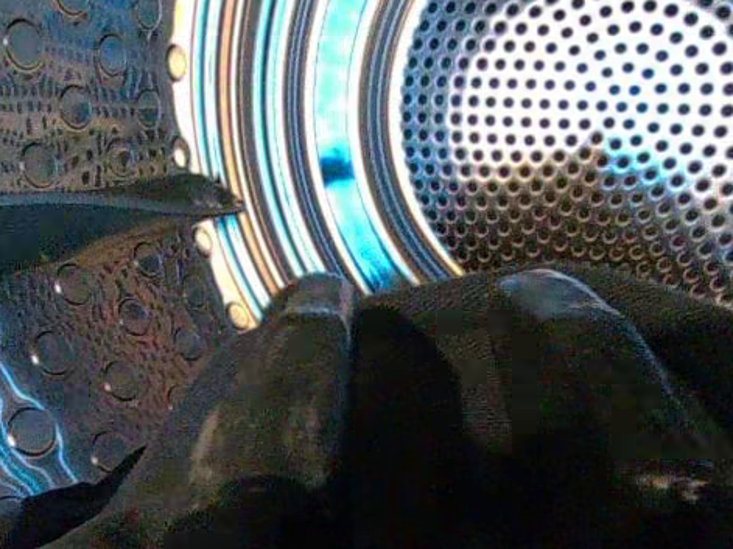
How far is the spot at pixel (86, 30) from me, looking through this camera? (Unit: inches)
15.1 in
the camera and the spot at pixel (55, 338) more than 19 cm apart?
yep
